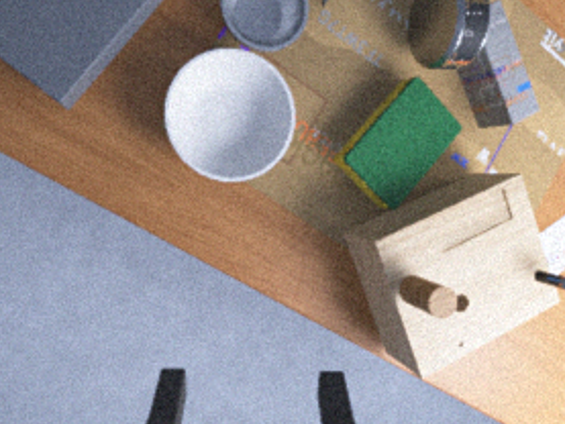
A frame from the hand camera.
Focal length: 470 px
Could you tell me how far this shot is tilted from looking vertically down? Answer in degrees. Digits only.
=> 19
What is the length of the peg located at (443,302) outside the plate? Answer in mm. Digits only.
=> 44
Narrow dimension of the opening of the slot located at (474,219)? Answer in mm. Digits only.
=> 31
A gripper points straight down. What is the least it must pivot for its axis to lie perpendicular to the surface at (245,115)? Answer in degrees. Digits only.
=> 1
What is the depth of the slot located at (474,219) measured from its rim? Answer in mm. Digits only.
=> 4
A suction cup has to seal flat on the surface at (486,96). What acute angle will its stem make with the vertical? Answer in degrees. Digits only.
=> 90
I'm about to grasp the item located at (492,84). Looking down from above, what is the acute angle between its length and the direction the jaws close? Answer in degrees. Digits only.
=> 64
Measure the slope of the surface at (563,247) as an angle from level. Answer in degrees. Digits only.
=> 0
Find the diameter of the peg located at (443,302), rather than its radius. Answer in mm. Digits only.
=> 27
